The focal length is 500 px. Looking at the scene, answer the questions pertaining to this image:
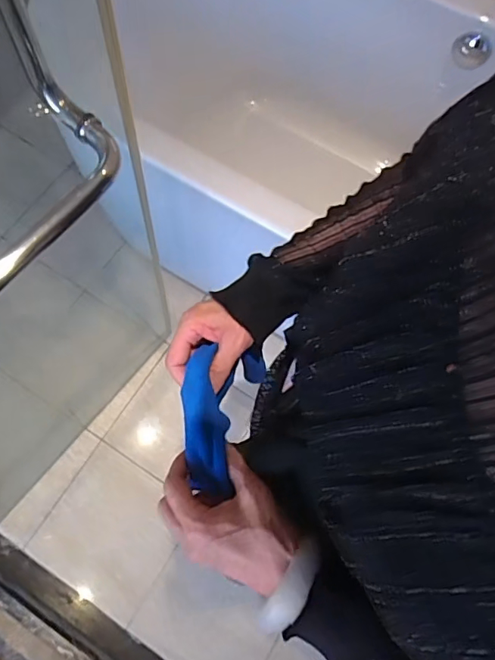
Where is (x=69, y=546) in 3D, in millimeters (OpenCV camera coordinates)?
(-420, 509, 1176)

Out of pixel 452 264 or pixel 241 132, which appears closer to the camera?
pixel 452 264

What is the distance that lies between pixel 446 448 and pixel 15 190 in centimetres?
155.7

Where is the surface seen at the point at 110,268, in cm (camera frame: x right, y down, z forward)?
(-39.9, -18.1, 143.1)

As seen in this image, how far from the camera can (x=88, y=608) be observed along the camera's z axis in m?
1.148

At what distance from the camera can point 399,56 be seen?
1.267 m

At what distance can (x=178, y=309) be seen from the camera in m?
1.389

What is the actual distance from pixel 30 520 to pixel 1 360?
0.407m

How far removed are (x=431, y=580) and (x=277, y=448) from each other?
179mm

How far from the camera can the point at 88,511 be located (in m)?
1.190

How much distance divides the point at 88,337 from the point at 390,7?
111.2cm

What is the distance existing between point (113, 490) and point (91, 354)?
14.21 inches

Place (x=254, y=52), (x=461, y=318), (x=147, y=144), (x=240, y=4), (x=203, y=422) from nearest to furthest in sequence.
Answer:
(x=461, y=318), (x=203, y=422), (x=147, y=144), (x=240, y=4), (x=254, y=52)

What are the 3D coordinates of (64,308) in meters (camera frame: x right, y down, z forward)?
(-0.509, -0.061, 1.364)

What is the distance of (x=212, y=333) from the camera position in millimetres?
442

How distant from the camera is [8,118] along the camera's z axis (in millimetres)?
1495

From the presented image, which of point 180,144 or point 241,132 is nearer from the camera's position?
point 180,144

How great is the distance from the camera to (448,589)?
211 millimetres

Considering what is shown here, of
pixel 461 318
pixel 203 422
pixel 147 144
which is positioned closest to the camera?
pixel 461 318

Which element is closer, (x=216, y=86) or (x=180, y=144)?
(x=180, y=144)

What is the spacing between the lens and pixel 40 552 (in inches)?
46.21

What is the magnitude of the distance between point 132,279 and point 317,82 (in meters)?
0.770

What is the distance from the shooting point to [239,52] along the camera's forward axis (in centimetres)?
129.0
